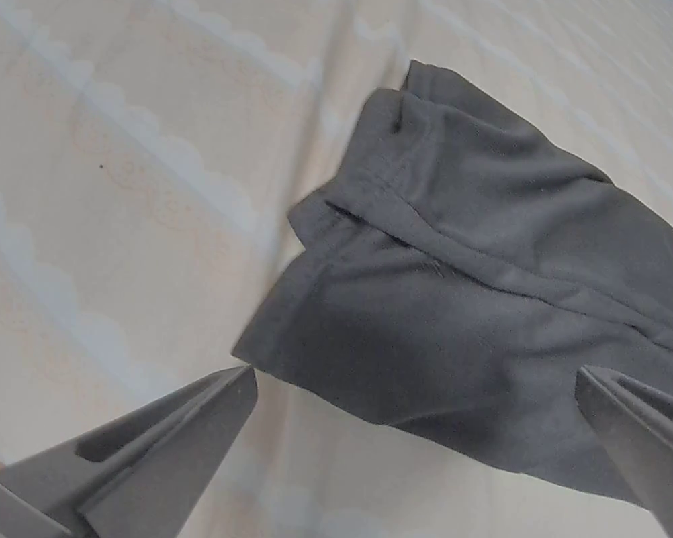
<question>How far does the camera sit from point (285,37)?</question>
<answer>18.3 cm</answer>
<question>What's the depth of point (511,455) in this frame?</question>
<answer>13.5 cm</answer>
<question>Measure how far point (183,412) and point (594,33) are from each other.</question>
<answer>48.7 cm</answer>
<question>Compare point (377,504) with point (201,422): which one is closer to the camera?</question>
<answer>point (201,422)</answer>
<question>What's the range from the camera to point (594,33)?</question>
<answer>27.3 cm</answer>
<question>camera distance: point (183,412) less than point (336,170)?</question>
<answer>yes</answer>
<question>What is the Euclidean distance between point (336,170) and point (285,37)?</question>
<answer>9.9 cm</answer>
